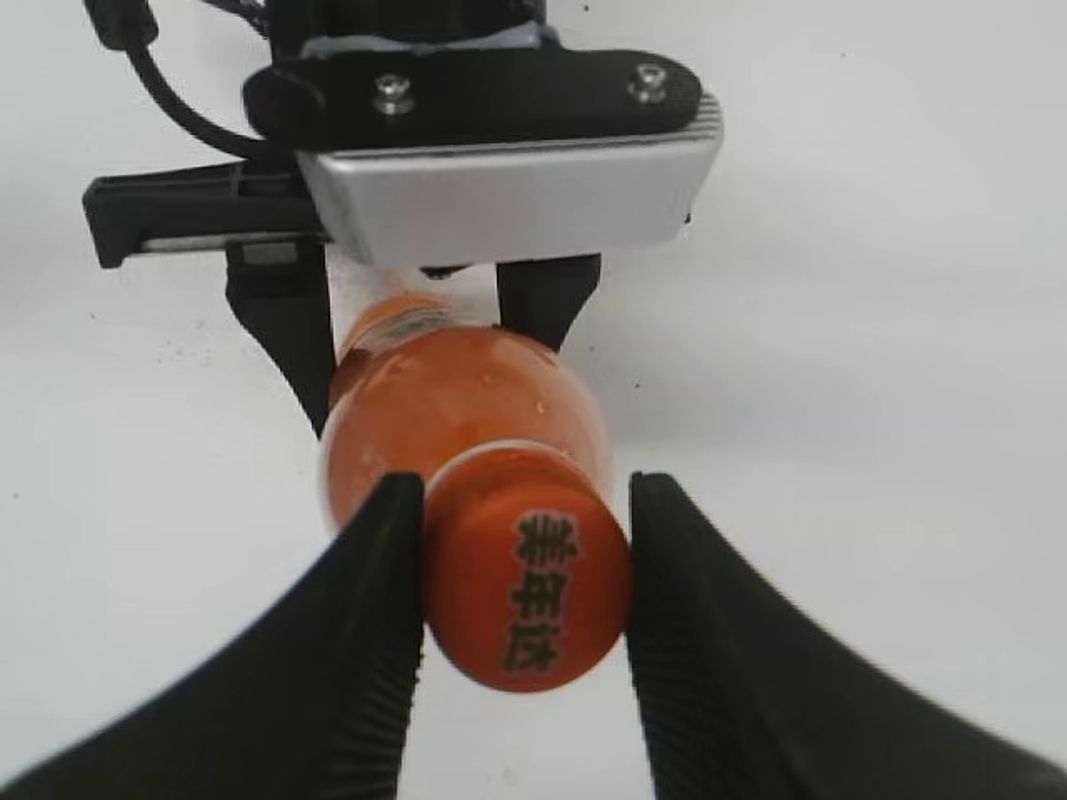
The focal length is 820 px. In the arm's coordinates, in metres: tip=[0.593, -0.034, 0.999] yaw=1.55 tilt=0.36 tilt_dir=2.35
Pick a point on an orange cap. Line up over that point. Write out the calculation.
Orange cap: pixel (530, 587)
Spot straight below the gripper: (529, 541)
Gap right in the picture ≈ -0.005 m
Gap up in the picture ≈ 0.001 m
Picture right, in the arm's axes = (cos(yaw), sin(yaw)) = (cos(1.55), sin(1.55)) = (0.021, 1.000)
Picture up, in the arm's axes = (-sin(yaw), cos(yaw)) = (-1.000, 0.021)
Move = gap right * picture right + gap up * picture up = -0.005 * (0.021, 1.000) + 0.001 * (-1.000, 0.021) = (-0.001, -0.005) m
New position = tip + move = (0.593, -0.034) + (-0.001, -0.005) = (0.592, -0.039) m
Distance to move = sqrt((-0.001)^2 + (-0.005)^2) = 0.005 m
Lined up already (within 0.02 m)? 0.005 < 0.02, so yes
